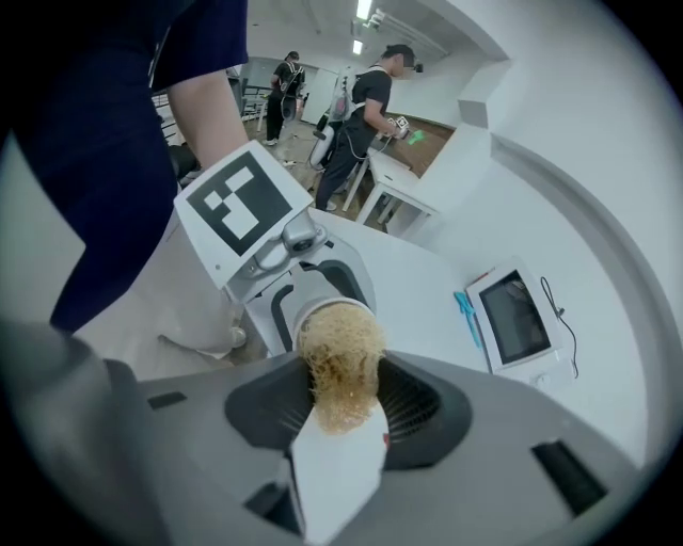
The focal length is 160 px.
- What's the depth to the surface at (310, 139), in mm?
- I'd say 2877 mm.
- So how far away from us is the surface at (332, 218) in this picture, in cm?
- About 48.7 cm.
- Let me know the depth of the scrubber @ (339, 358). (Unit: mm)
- Approximately 88 mm.
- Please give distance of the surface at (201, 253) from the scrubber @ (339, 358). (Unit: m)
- About 0.112 m.
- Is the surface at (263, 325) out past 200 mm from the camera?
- No.
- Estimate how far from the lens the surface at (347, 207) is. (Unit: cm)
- It's about 178.9 cm away.
